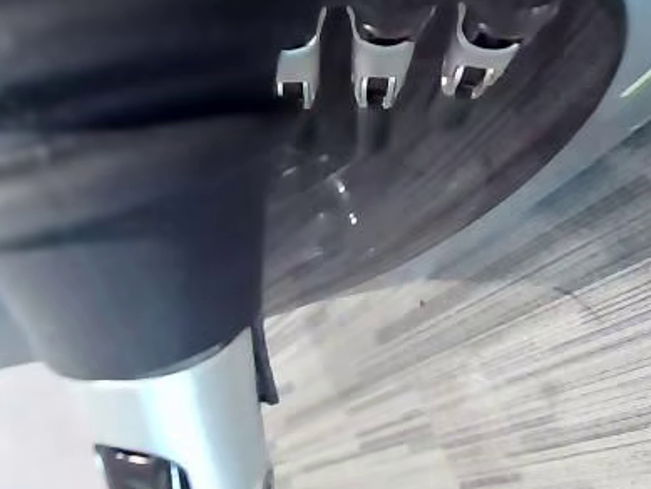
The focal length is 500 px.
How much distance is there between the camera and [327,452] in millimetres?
1062

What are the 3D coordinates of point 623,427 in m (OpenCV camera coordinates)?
(0.362, 0.225, 0.639)

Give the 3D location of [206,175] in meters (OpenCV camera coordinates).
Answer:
(-0.017, -0.010, 0.070)

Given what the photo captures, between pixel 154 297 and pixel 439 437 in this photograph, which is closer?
pixel 154 297

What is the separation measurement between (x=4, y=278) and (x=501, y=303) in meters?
0.73

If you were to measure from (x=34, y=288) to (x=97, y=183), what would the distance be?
0.02 m

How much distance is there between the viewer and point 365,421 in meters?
0.96

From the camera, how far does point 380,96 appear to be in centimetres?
14.4

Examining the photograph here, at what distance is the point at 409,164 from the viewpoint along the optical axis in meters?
0.33

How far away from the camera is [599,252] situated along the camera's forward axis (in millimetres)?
633

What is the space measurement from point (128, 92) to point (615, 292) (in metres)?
0.68

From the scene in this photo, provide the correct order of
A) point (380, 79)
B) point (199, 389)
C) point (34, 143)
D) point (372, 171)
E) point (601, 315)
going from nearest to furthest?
1. point (34, 143)
2. point (199, 389)
3. point (380, 79)
4. point (372, 171)
5. point (601, 315)

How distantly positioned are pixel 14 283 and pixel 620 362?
0.70m

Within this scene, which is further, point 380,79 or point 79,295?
point 380,79

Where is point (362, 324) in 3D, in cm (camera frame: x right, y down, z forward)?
(6.6, 14.7, 93.4)

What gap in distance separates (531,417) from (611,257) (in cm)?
25.3

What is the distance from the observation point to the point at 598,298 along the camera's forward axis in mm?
641

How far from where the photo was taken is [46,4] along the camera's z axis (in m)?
0.05

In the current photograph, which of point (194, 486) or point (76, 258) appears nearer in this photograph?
point (76, 258)

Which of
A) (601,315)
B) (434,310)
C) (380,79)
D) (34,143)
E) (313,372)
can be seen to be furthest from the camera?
(313,372)

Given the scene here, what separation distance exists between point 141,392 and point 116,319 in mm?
19

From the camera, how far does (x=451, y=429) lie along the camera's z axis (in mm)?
822

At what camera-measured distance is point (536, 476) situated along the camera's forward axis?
728 mm
